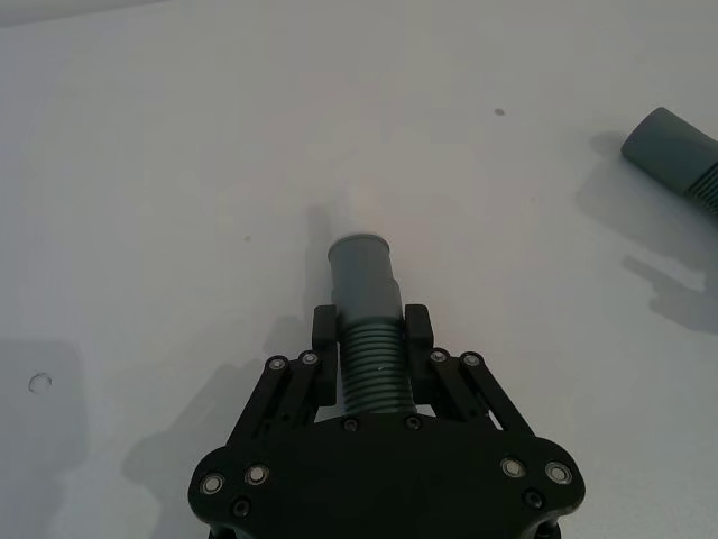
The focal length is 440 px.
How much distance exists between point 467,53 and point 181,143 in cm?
16.7

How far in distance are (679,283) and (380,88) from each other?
0.545ft

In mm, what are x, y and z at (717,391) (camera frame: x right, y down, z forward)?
(140, 47, 171)

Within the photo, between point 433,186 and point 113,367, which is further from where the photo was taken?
point 433,186

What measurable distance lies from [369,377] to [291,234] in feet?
0.213

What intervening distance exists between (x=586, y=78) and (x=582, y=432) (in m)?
0.211

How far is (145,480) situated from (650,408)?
0.173 meters

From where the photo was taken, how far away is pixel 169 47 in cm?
22.3

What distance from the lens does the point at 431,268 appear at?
0.172 meters

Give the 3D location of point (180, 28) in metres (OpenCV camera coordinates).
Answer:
(-0.095, -0.130, 0.234)

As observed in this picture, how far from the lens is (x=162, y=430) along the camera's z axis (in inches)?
5.19

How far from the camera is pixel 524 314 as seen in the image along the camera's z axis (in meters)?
0.170

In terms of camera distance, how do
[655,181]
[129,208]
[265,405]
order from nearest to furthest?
[265,405] → [129,208] → [655,181]

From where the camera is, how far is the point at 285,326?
15.4 cm

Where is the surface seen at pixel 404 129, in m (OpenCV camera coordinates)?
(0.022, -0.067, 0.208)

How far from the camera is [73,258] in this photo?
5.99 inches

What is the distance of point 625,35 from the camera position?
11.66 inches

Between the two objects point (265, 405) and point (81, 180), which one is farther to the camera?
point (81, 180)

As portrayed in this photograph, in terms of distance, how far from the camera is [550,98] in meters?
0.244

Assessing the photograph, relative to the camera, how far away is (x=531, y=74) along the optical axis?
25.1 centimetres

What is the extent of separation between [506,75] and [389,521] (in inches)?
9.42

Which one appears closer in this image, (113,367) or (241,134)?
(113,367)

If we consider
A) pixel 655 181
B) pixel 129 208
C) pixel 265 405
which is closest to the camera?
pixel 265 405
